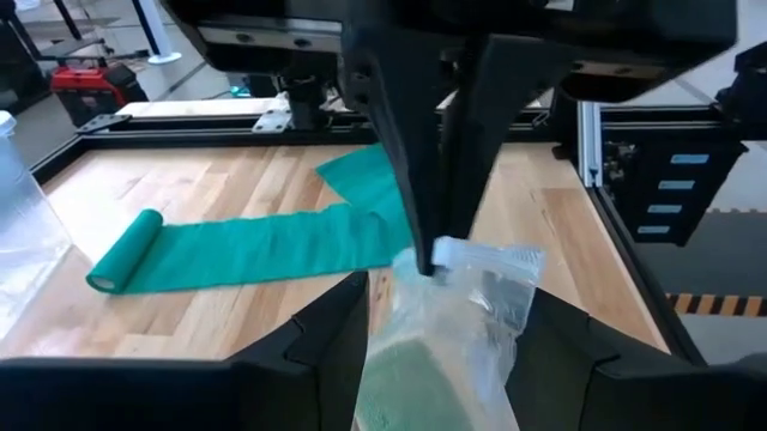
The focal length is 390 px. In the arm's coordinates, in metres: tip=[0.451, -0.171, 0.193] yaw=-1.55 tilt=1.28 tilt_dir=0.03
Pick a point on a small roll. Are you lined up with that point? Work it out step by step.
Small roll: at (108, 277)
Spot straight below the gripper: below the image
Error right in the image ~ -0.280 m
Error up in the image ~ 0.181 m
Image right, in the arm's axes = (cos(yaw), sin(yaw)) = (cos(-1.55), sin(-1.55)) = (0.021, -1.000)
Image up, in the arm's axes = (-sin(yaw), cos(yaw)) = (1.000, 0.021)
Move = error right * image right + error up * image up = -0.280 * (0.021, -1.000) + 0.181 * (1.000, 0.021) = (0.175, 0.284) m
Target = tip + move = (0.451, -0.171) + (0.175, 0.284) = (0.626, 0.113) m
Length of the move = sqrt(0.175**2 + 0.284**2) = 0.334 m
Lined up (within 0.02 m)? 0.334 >= 0.02, so no
